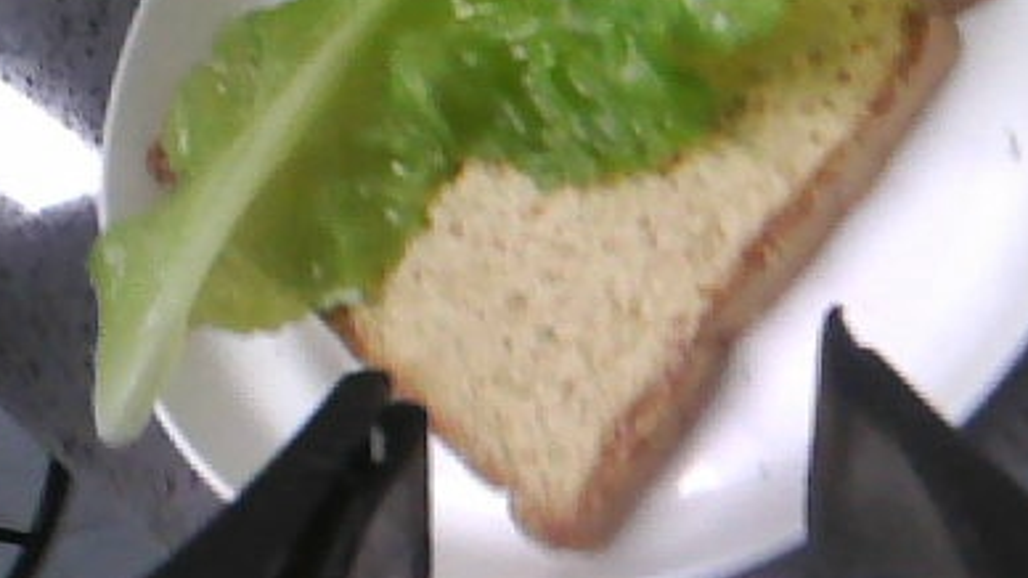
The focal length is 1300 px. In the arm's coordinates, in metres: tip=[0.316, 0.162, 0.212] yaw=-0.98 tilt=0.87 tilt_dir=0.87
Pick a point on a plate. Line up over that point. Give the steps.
Plate: pixel (949, 263)
Spot straight below the gripper: (792, 567)
Gap right in the image: about 0.026 m
Gap up in the image: about 0.045 m
Image right, in the arm's axes = (cos(yaw), sin(yaw)) = (cos(-0.98), sin(-0.98)) = (0.557, -0.830)
Image up, in the arm's axes = (-sin(yaw), cos(yaw)) = (0.830, 0.557)
Move = gap right * image right + gap up * image up = 0.026 * (0.557, -0.830) + 0.045 * (0.830, 0.557) = (0.052, 0.003) m
Goal = tip + move = (0.316, 0.162) + (0.052, 0.003) = (0.368, 0.165) m
Length of the move = sqrt(0.052^2 + 0.003^2) = 0.052 m
Lined up to begin with (within 0.02 m)? 0.052 >= 0.02, so no
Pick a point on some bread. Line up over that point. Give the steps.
Bread: pixel (560, 322)
Spot straight below the gripper: (792, 567)
Gap right in the image: about -0.033 m
Gap up in the image: about 0.038 m
Image right, in the arm's axes = (cos(yaw), sin(yaw)) = (cos(-0.98), sin(-0.98)) = (0.557, -0.830)
Image up, in the arm's axes = (-sin(yaw), cos(yaw)) = (0.830, 0.557)
Move = gap right * image right + gap up * image up = -0.033 * (0.557, -0.830) + 0.038 * (0.830, 0.557) = (0.013, 0.049) m
Goal = tip + move = (0.316, 0.162) + (0.013, 0.049) = (0.329, 0.211) m
Length of the move = sqrt(0.013^2 + 0.049^2) = 0.051 m
Lined up to begin with (within 0.02 m)? 0.051 >= 0.02, so no
